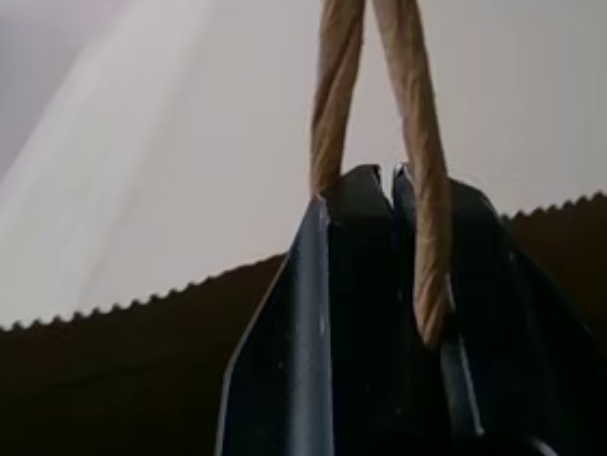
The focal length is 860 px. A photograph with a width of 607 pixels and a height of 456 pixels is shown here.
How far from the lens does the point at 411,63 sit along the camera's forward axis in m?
0.066

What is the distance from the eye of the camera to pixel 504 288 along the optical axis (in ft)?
0.230

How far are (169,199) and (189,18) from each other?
0.533 feet

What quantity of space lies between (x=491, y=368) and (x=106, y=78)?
0.397 m

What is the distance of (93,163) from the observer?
1.253 feet

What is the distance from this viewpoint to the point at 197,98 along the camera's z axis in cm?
42.2

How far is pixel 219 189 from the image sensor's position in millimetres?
369

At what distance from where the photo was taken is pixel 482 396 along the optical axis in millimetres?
62

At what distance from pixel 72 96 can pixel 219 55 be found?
82 mm

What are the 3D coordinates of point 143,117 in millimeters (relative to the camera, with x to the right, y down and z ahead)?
(-77, -53, 409)

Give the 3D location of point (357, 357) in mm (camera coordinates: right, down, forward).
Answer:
(4, 9, 64)

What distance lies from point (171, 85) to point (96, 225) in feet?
0.357

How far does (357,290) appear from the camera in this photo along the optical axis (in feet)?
0.226

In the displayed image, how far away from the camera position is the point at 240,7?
1.632ft

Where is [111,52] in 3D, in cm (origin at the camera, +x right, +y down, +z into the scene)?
(-10.3, -9.4, 45.5)

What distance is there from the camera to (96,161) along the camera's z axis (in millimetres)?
382
